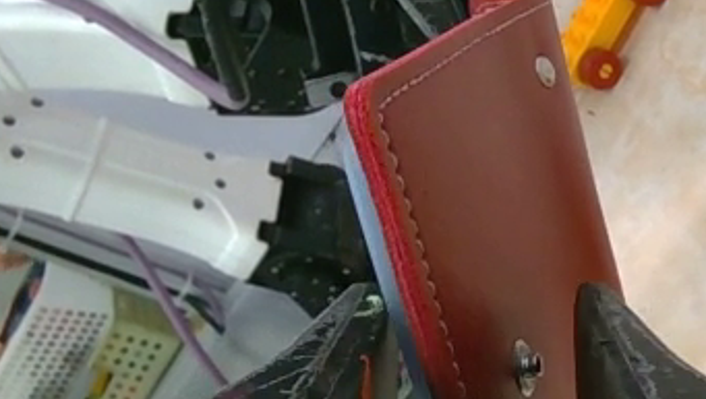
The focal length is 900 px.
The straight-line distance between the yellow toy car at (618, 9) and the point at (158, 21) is 30.8 centimetres.
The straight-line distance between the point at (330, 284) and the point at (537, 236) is 42.9 centimetres.
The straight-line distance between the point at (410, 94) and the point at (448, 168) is 1.3 centimetres.
